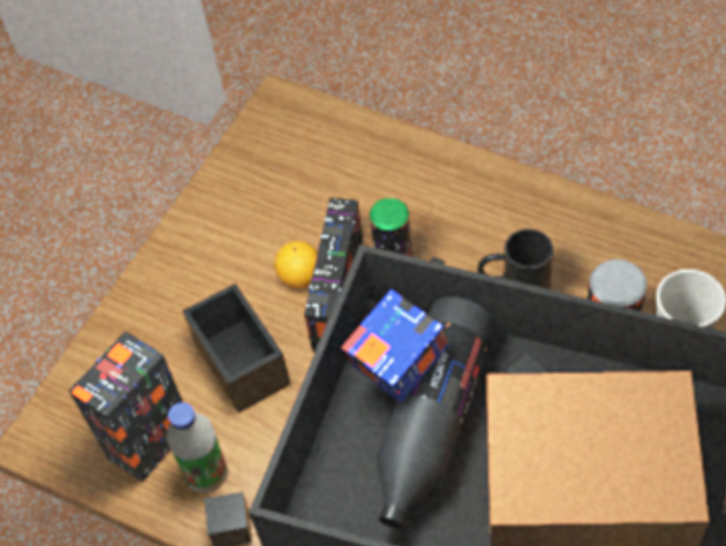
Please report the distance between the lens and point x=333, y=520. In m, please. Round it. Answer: 1.6
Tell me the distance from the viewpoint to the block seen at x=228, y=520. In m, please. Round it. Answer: 1.5
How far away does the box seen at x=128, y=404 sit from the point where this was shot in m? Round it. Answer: 1.5
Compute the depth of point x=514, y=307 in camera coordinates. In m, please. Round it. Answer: 1.6
